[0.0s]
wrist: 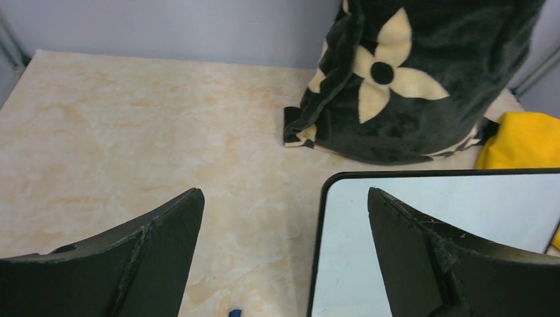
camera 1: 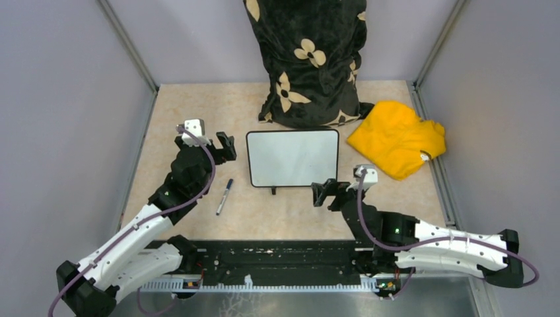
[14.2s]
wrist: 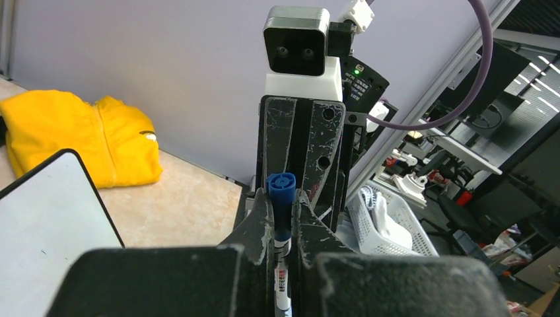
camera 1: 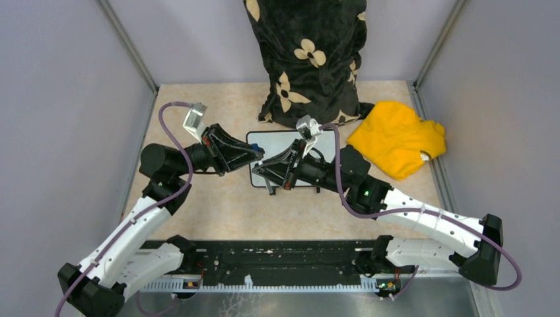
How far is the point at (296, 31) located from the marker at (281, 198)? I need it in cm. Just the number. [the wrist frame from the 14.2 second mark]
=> 11.5
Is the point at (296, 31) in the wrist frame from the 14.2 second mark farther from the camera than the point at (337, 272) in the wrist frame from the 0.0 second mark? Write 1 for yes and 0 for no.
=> 0
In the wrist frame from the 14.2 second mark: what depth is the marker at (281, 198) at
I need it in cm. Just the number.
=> 12.2
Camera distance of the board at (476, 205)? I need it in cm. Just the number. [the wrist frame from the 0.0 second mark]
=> 29.7
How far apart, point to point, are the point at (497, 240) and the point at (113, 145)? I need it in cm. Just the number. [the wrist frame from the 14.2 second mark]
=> 429.0
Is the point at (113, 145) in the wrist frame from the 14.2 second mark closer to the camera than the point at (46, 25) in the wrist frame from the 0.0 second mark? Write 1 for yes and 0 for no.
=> 0
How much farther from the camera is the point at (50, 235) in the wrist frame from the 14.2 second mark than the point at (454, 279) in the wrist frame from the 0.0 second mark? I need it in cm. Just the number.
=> 26.2
